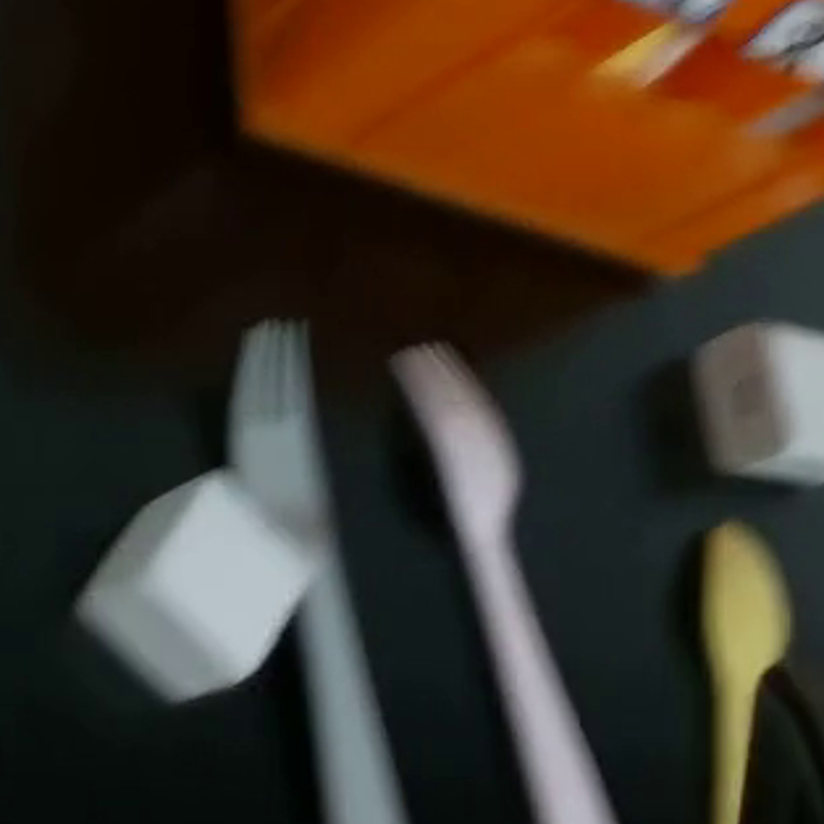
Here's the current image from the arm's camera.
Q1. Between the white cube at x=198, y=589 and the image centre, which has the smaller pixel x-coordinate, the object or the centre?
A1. the object

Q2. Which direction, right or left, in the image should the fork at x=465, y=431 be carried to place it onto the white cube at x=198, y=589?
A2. left

